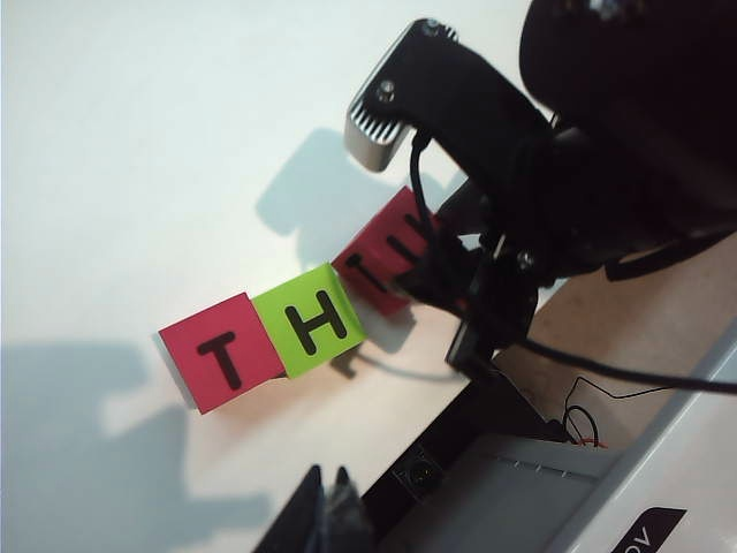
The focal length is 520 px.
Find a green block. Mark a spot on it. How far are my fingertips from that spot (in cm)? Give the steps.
Where the fingertips would meet: at (327, 487), depth ≈ 9.5 cm
Green block: at (311, 322), depth ≈ 30.2 cm
Forward = object depth - fingertip depth = 30.2 - 9.5 = 20.7 cm
Right of the fingertips ≈ -2.9 cm
Down from the fingertips ≈ -1.2 cm
Distance = √(forward² + right² + down²) = √(20.7² + (-2.9)² + (-1.2)²) = 20.9 cm
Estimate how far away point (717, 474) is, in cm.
40.6
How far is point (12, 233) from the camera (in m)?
0.319
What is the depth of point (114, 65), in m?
0.347
